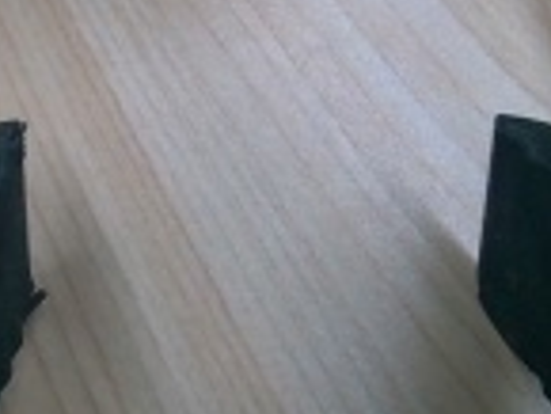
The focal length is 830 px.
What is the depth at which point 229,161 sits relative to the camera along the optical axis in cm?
11.6

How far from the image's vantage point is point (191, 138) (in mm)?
117

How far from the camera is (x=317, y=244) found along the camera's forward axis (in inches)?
4.39

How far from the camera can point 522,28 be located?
130mm

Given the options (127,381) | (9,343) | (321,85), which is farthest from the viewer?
(321,85)

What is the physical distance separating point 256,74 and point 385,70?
1.9 centimetres

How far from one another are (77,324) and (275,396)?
2.6 cm

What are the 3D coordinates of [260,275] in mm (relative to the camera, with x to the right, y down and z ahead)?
(-2, 9, 109)

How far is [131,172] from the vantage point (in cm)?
11.3

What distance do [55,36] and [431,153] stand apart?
0.058 m

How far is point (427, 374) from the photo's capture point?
10.6 centimetres

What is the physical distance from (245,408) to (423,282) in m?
0.028

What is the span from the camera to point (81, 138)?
0.115m

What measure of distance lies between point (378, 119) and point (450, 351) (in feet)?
0.111

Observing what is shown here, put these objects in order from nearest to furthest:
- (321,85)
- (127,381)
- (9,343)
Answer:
(9,343) < (127,381) < (321,85)

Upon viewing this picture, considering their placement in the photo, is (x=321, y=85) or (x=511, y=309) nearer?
(x=511, y=309)

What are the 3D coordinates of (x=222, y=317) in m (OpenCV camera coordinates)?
(-0.007, 0.014, 0.106)

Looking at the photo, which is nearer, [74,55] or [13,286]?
[13,286]

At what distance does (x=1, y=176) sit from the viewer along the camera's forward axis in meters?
0.077

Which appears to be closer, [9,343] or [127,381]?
[9,343]

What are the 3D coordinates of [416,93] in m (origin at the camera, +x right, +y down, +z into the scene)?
(0.020, -0.017, 0.123)

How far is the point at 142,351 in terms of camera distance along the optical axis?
10.3cm
